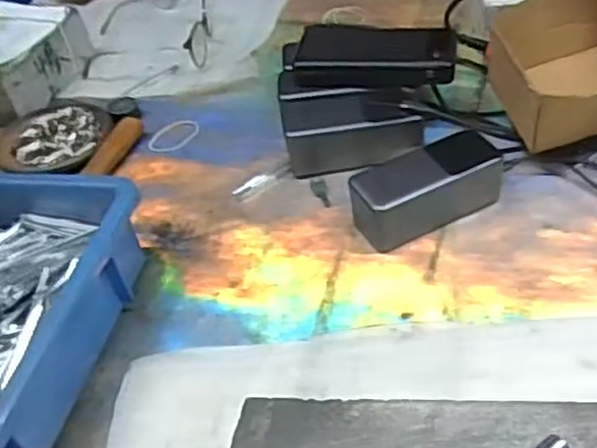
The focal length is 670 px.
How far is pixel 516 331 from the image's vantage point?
1.555 feet

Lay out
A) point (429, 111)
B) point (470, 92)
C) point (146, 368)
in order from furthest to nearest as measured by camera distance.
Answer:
point (470, 92) > point (429, 111) > point (146, 368)

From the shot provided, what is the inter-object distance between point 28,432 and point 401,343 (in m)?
0.246

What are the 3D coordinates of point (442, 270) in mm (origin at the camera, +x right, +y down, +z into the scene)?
(120, 38, 535)

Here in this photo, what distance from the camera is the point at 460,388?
1.476 ft

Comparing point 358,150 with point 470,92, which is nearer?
point 358,150

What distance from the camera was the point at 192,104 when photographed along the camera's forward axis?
2.484ft

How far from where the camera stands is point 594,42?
0.628 m

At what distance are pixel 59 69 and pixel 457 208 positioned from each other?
481mm

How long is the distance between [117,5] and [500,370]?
27.03 inches

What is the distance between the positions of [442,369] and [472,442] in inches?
4.02

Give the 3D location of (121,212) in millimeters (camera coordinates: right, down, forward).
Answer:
(-126, -6, 538)

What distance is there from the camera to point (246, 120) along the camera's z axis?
0.744 meters

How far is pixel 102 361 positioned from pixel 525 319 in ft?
1.037

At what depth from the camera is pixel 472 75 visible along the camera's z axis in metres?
0.733

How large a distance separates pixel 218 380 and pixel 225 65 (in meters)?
0.444

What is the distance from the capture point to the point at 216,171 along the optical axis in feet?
2.205

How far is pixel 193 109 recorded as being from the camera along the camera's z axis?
0.753m

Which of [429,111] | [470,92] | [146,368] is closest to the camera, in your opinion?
[146,368]

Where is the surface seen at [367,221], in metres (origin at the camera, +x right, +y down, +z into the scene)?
(0.060, -0.001, 0.551)

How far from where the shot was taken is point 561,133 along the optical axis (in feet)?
1.873

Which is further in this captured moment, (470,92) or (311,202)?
(470,92)
